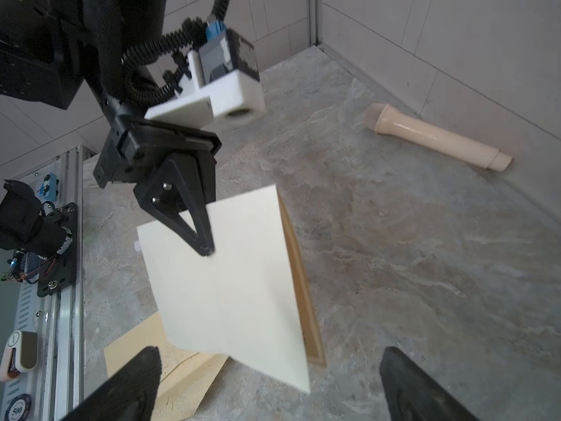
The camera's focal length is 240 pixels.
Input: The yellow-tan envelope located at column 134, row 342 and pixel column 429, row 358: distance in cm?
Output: 42.2 cm
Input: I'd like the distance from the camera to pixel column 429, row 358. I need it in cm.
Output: 29.4 cm
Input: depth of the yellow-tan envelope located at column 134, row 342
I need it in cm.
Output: 34.9 cm
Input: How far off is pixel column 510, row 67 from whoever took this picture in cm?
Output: 36.8 cm
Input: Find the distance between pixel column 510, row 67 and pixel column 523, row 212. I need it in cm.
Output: 19.3 cm
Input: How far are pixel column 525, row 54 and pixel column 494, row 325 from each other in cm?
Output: 33.4 cm
